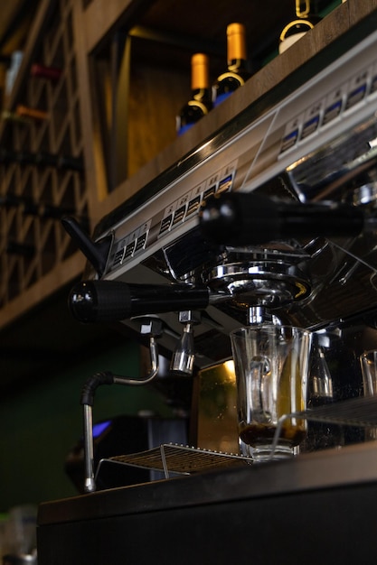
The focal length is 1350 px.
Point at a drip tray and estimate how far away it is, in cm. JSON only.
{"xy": [179, 460], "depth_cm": 153.8}
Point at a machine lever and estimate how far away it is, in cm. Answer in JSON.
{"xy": [276, 219], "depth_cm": 117.4}
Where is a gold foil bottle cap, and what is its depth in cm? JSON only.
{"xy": [236, 41], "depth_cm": 201.2}
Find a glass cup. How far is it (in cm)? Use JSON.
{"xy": [270, 388], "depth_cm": 145.9}
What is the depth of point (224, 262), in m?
1.478
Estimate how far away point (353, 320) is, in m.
1.584
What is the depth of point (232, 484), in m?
1.276
